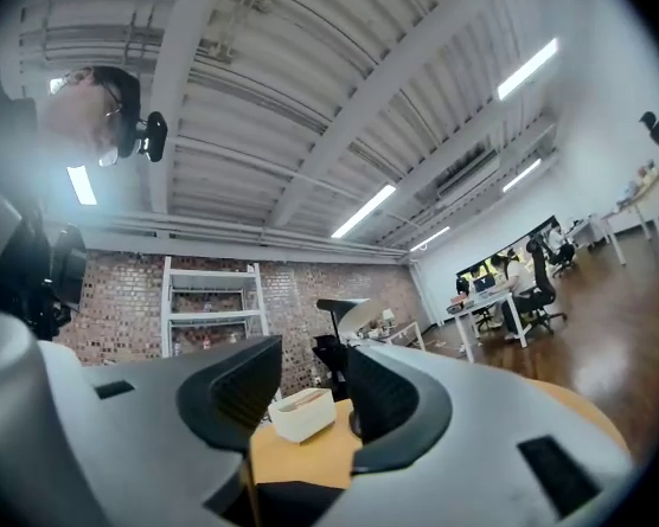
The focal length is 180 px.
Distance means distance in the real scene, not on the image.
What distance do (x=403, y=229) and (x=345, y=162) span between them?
294.6cm

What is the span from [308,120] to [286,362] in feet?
9.87

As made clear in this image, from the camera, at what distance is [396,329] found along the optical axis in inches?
112.04

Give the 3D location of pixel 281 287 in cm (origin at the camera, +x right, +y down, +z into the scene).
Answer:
(-77.6, 39.3, 284.7)

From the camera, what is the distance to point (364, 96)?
1315 millimetres

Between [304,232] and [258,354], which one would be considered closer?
[258,354]

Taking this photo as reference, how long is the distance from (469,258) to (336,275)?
3938 millimetres

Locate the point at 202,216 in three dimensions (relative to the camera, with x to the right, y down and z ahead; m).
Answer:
(-1.957, -0.714, 2.316)

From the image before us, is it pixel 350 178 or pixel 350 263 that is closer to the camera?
pixel 350 178

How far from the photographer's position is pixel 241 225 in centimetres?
222.9

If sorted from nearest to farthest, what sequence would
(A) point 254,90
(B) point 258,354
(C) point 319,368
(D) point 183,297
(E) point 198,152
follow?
(B) point 258,354 → (A) point 254,90 → (E) point 198,152 → (D) point 183,297 → (C) point 319,368

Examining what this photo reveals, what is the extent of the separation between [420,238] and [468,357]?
3.90 metres

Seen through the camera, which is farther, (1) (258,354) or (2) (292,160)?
(2) (292,160)

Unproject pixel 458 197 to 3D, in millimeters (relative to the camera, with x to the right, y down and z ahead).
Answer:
(2790, -1372, 3304)

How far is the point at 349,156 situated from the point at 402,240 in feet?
11.09

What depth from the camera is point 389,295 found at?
184.12 inches

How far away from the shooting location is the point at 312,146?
6.124ft

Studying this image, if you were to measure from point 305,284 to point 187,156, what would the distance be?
2.57m

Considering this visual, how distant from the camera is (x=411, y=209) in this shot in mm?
3920

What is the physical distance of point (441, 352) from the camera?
111.21 inches

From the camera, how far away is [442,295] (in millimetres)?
4992

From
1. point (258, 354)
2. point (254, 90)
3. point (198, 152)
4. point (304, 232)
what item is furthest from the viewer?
point (304, 232)

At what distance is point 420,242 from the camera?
515.5 centimetres
